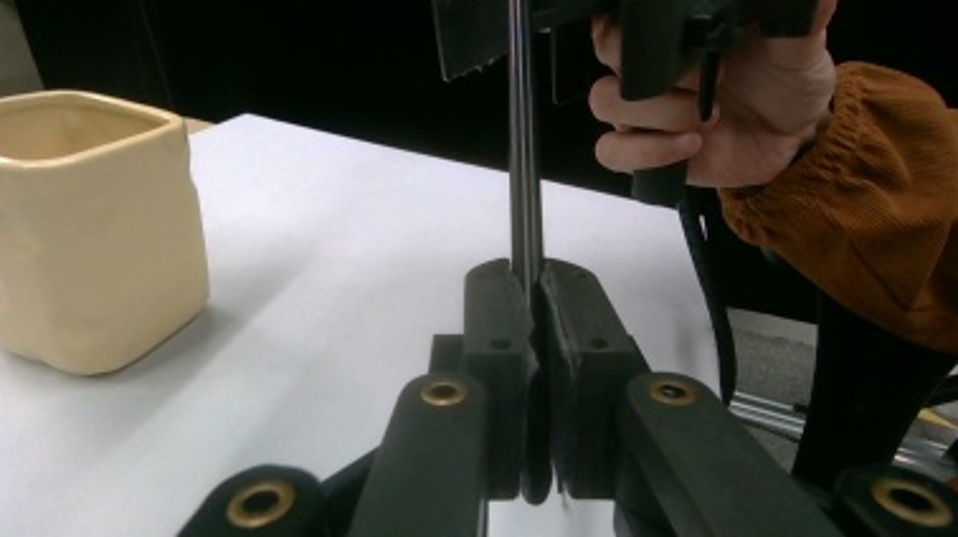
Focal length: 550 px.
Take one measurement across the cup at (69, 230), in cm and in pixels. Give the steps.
Physical size: about 14.0 cm
Edges: (49, 93), (90, 374)
Apparent size = sqrt((90 - 49)^2 + (374 - 93)^2) = 284 px
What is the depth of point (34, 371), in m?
0.260
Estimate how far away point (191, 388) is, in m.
0.264
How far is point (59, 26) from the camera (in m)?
1.126
